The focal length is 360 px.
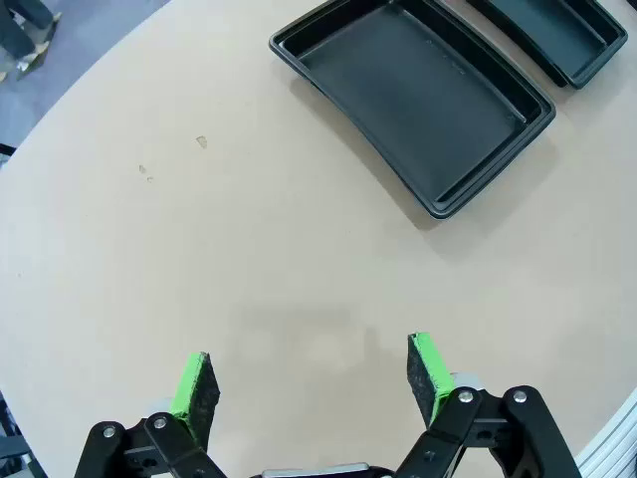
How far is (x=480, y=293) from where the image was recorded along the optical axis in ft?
0.789

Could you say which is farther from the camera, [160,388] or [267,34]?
[267,34]

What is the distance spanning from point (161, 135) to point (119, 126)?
0.173 feet

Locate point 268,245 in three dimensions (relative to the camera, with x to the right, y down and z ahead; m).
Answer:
(-0.036, 0.001, 0.259)

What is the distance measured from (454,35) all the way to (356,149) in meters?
0.139

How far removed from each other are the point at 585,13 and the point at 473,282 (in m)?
0.339

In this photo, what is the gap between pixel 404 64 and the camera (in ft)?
0.882

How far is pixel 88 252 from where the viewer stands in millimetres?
274

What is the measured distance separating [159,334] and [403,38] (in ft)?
1.046

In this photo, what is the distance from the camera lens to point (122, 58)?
0.303 metres

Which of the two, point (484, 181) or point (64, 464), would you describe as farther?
point (64, 464)

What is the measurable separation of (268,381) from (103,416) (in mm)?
162

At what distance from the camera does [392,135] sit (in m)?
0.259

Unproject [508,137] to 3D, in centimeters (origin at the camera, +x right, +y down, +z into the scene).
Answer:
(15.1, -8.4, 25.1)

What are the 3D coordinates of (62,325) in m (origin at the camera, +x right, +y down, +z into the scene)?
(-0.236, 0.075, 0.267)

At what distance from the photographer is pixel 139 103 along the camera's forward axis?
290 mm

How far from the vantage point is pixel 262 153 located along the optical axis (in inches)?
10.63

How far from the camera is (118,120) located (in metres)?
0.290

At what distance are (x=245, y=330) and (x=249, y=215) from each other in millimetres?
84

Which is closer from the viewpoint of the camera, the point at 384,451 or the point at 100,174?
the point at 384,451

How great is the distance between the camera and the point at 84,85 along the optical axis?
0.305m
